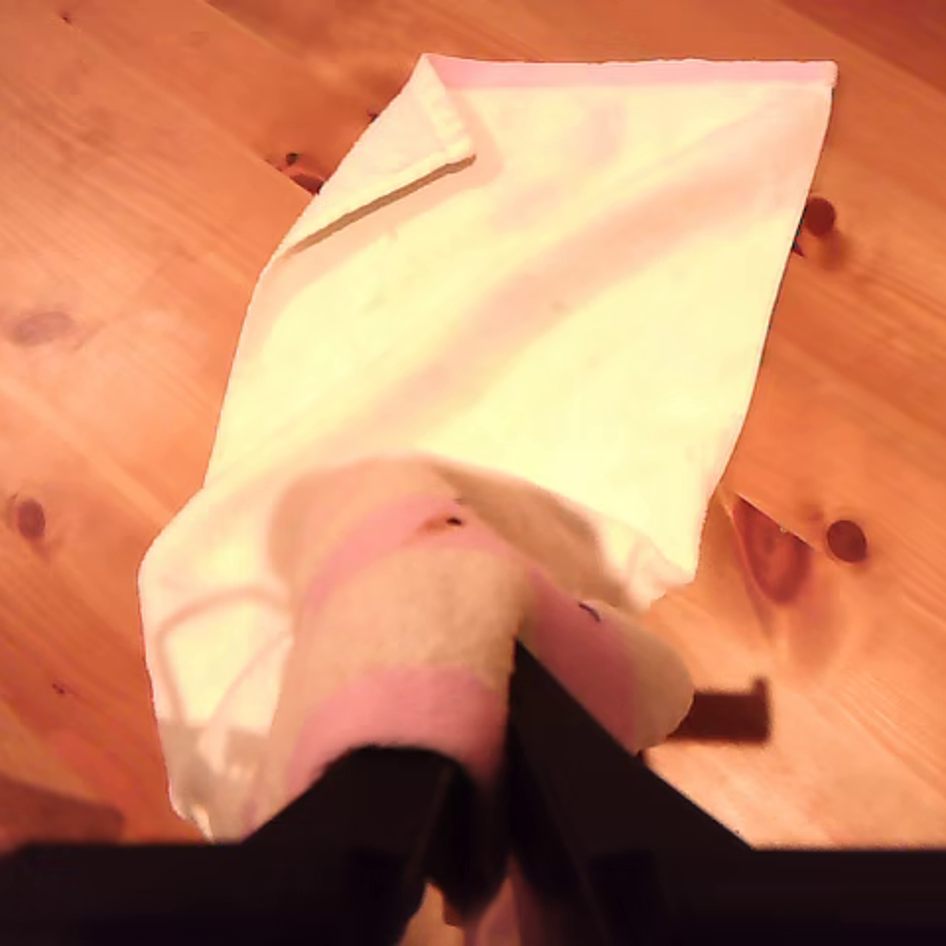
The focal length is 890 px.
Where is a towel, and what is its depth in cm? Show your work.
Location: (507, 320)
Edges: (231, 380), (708, 495)
Size in the image = √((708 − 231)² + (495 − 380)²) = 491 px
Physical size ≈ 19.5 cm
Depth = focal length × physical size / size in the image = 890 × 19.5 / 491 = 35.3 cm
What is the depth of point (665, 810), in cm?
8.4
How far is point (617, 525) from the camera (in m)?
0.331
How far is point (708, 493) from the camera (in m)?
0.330
